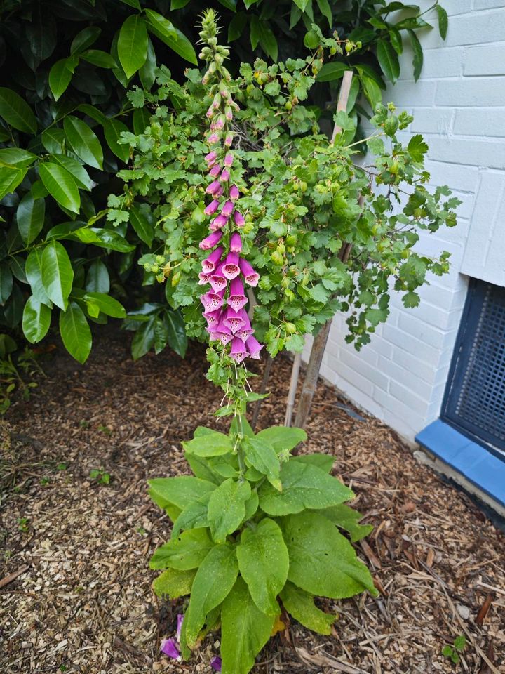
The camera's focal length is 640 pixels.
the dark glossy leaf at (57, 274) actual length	15 centimetres
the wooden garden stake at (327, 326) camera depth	165 centimetres
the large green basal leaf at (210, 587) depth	141 centimetres
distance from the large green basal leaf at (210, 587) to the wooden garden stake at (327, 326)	70 centimetres
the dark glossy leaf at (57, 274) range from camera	142 centimetres
